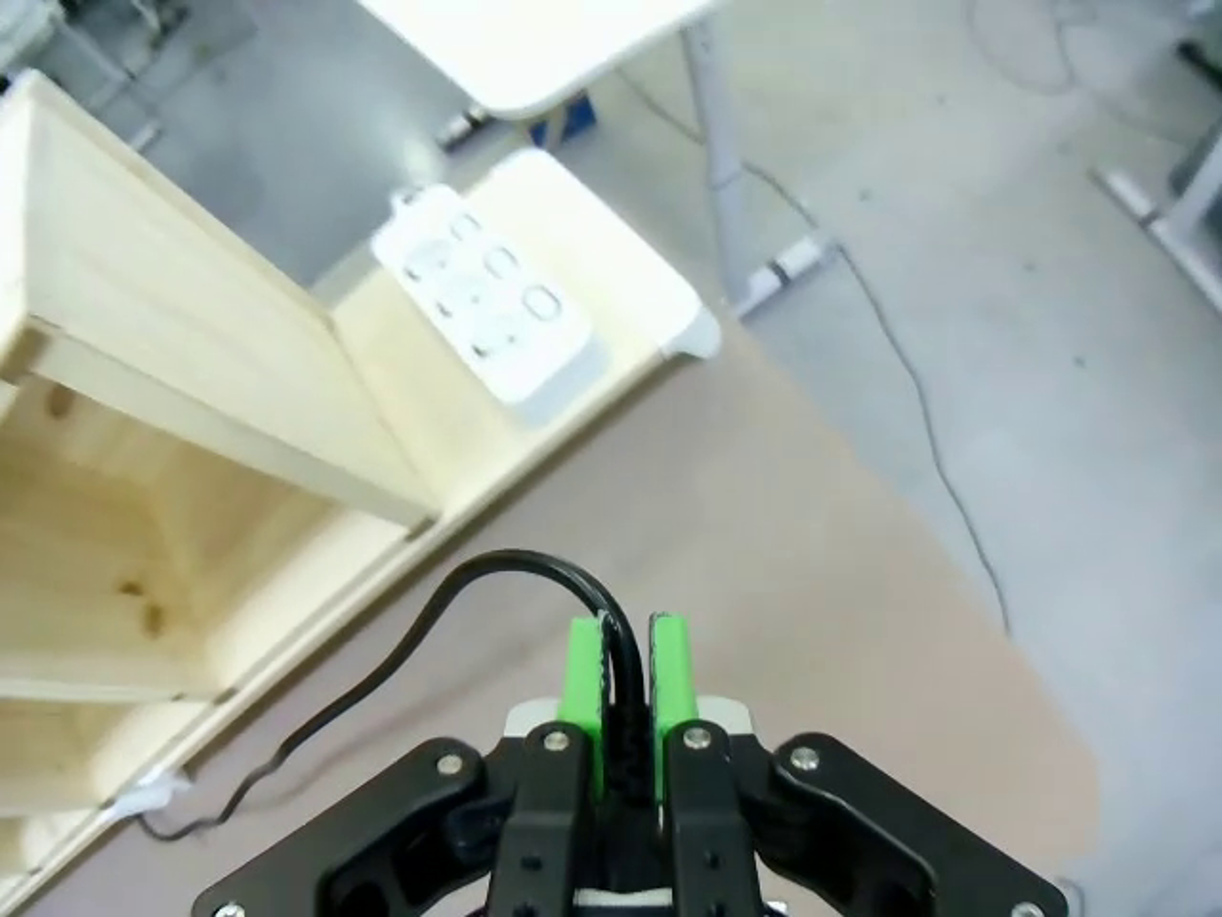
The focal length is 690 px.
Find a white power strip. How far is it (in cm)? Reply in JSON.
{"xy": [506, 319], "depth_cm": 39.3}
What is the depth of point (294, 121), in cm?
203.0
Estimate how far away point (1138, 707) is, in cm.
103.8
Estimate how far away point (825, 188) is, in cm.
146.9
